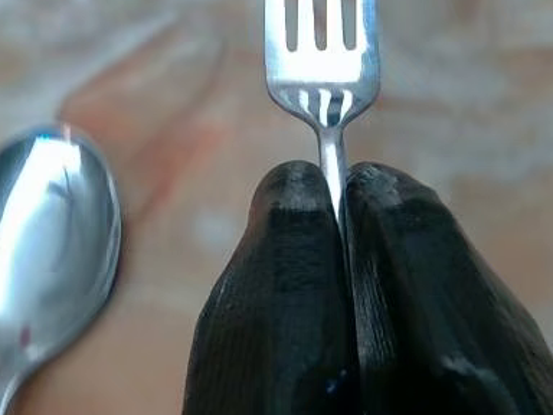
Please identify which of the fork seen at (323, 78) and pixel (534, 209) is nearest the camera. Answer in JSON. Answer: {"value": "fork seen at (323, 78)"}
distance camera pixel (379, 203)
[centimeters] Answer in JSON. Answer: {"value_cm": 8}
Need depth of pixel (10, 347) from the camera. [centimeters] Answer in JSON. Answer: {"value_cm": 12}
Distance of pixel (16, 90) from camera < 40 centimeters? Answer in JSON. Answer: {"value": true}
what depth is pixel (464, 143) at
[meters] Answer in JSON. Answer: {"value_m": 0.17}
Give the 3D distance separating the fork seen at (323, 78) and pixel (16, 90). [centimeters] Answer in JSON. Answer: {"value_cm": 11}
